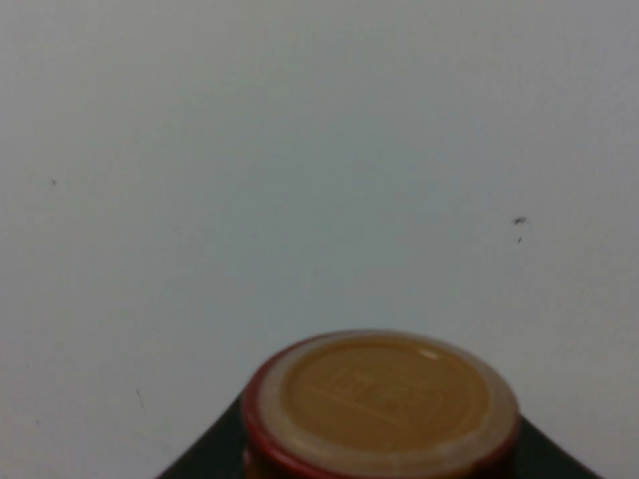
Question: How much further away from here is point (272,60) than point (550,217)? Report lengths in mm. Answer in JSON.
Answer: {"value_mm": 43}

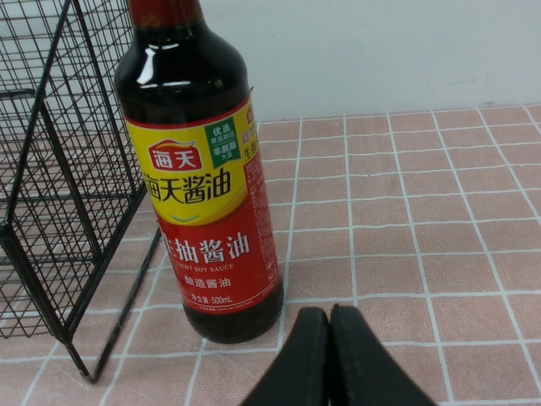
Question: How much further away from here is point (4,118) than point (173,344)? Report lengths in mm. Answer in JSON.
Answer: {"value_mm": 304}

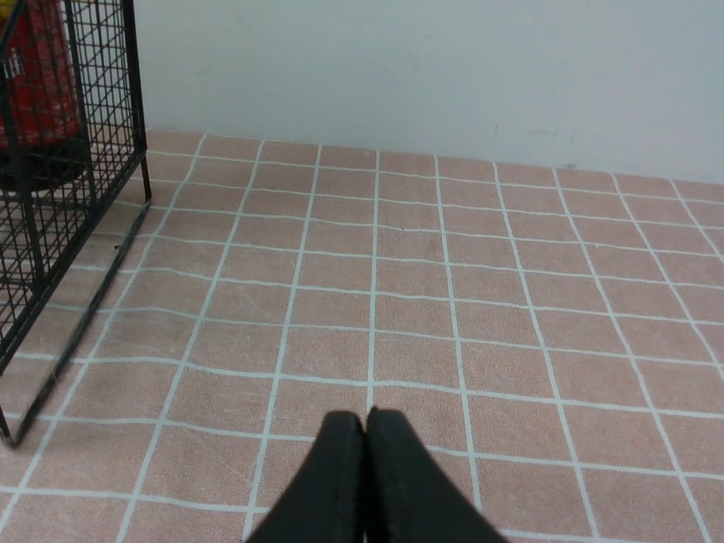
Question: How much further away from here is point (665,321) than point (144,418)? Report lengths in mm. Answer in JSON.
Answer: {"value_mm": 101}

